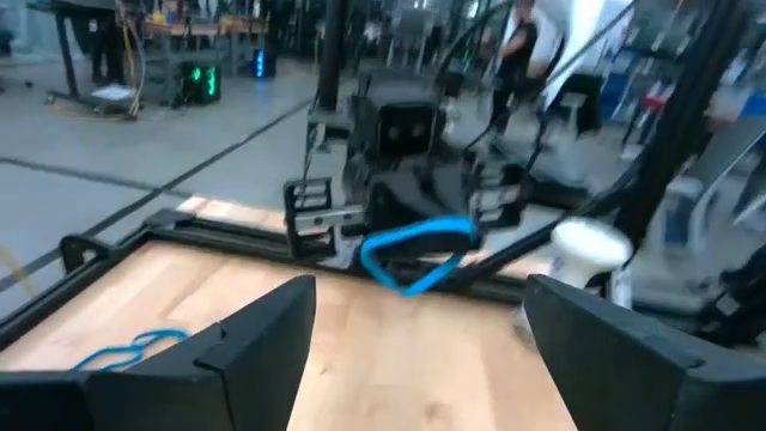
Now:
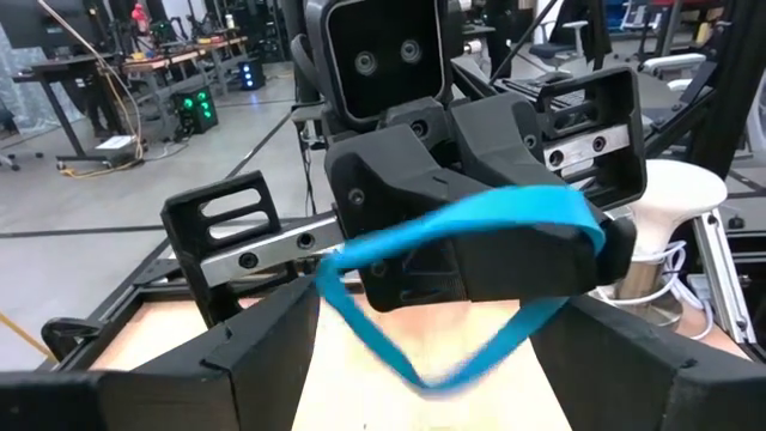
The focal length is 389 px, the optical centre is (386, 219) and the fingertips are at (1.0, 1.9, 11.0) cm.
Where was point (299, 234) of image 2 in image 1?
[346, 214]
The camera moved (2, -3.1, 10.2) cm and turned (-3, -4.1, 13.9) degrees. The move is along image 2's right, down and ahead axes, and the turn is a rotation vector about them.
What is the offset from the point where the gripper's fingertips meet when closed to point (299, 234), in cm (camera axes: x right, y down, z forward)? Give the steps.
Match in image 1: (346, 214)
Lens distortion: small
Corrected for the turn = (346, 214) rotated by (3, 4.1, -13.9) degrees = (371, 200)
Shift in x = 371 − 299 = 72 px
Pixels from centre = 371 − 386 = -15 px
Depth = (focal length × move right − pixels from centre × move ahead) ÷ shift = (389 × 2 − (-15) × 10.2) ÷ 72 = (778 − (-153)) ÷ 72 = 931 ÷ 72 = 12.9 cm
Right of the camera = (x − centre x) × depth ÷ focal length = (299 − 386) × 12.9 ÷ 389 = -2.9 cm
Down from the camera = (y − centre y) × depth ÷ focal length = (234 − 219) × 12.9 ÷ 389 = 0.5 cm
From the fingertips = (right, down, depth) − fingertips = (-2.9, 0.5, 12.9) − (1.0, 1.9, 11.0) = (-3.9, -1.4, 1.9) cm
Is that point where the fingertips would close? no
